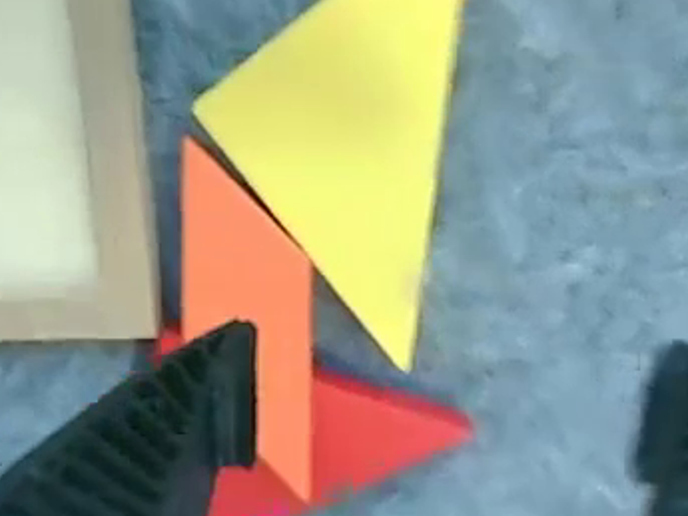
| estimated 3D distance, the spot at pixel 601,335 to the red triangle seen at 359,439 | 57 millimeters |
| estimated 3D distance, the yellow triangle seen at 349,132 to the spot at pixel 304,315 | 41 millimeters |
| estimated 3D distance, the spot at pixel 142,277 to the spot at pixel 683,240 | 116 millimeters |
| estimated 3D distance, the spot at pixel 451,329 to the spot at pixel 164,463 | 114 millimeters |
| the red triangle seen at 359,439 camera distance | 207 millimeters |
